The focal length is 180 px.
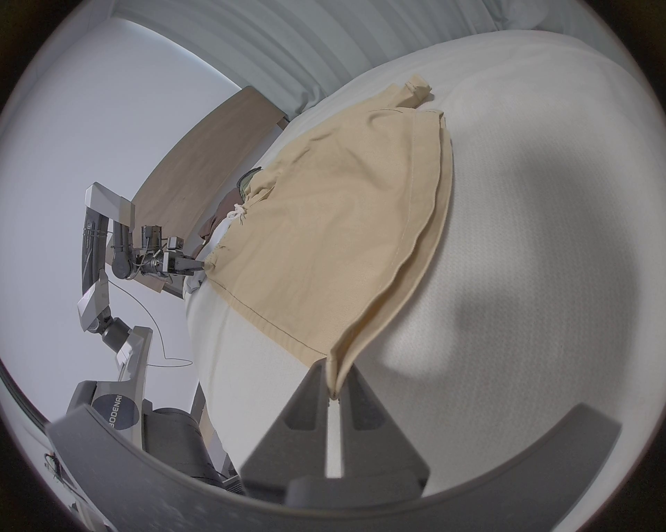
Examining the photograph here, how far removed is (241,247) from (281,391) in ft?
0.723

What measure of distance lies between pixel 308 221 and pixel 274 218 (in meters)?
0.077

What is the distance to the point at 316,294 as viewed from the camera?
0.122m

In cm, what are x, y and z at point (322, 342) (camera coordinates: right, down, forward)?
(-0.6, 4.6, 10.4)

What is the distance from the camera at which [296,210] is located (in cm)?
18.6

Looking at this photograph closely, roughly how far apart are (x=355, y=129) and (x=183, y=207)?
1081 mm

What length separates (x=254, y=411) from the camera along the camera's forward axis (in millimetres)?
119

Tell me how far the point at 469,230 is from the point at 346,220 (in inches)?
3.26

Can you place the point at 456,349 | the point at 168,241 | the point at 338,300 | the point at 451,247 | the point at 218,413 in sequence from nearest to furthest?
the point at 456,349, the point at 451,247, the point at 338,300, the point at 218,413, the point at 168,241

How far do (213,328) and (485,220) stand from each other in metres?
0.350

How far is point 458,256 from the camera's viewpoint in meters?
0.081

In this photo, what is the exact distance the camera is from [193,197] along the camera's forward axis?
0.818 m

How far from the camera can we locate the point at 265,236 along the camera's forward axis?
0.716ft

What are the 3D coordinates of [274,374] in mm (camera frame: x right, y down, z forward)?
(-46, 85, 125)

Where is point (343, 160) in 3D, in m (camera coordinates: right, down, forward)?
(0.010, -0.098, 0.149)

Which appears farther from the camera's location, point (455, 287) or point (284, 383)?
point (284, 383)

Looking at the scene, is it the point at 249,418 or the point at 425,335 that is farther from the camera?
the point at 249,418

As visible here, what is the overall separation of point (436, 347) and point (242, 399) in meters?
0.171

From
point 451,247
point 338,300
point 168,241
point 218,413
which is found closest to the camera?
point 451,247

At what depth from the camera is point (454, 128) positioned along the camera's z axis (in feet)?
0.369

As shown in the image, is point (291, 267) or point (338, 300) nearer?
point (338, 300)

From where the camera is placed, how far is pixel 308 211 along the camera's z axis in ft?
0.556

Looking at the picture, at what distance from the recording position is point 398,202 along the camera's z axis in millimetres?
107
